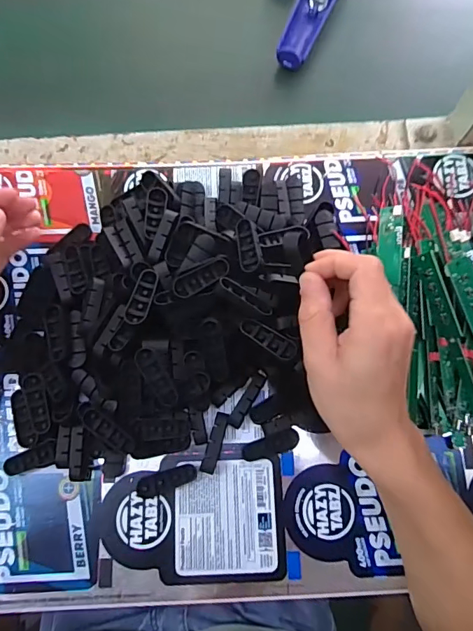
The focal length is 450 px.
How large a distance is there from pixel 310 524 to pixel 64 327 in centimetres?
25.4

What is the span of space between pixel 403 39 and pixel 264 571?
2.308 ft

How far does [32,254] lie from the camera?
416 mm

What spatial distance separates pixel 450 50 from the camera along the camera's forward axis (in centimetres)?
62.1

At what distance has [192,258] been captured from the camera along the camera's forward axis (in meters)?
0.368

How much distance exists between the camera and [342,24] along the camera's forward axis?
681mm

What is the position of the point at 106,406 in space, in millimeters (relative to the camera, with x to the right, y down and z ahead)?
(-103, 72, 357)

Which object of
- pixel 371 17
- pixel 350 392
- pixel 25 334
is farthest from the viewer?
pixel 371 17

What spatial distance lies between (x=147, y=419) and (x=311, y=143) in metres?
0.306

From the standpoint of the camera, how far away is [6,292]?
0.409 metres

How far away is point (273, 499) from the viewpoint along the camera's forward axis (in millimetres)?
361

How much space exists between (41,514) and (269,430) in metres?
0.194

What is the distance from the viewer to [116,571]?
13.70 inches

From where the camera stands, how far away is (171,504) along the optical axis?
0.361 m

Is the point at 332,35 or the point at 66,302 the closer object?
the point at 66,302

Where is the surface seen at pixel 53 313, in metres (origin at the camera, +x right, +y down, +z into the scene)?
(-0.153, -0.001, 0.378)

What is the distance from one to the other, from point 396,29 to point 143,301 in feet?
1.918

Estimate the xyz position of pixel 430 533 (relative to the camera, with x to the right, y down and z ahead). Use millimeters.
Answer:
(124, 139, 287)

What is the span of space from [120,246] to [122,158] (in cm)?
12.1

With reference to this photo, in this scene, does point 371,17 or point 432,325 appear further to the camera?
point 371,17

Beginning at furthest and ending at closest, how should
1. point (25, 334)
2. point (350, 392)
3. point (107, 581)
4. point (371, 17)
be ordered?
point (371, 17) → point (25, 334) → point (107, 581) → point (350, 392)

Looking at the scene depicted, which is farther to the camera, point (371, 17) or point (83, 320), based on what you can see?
point (371, 17)

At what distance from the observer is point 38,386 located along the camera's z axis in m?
0.369
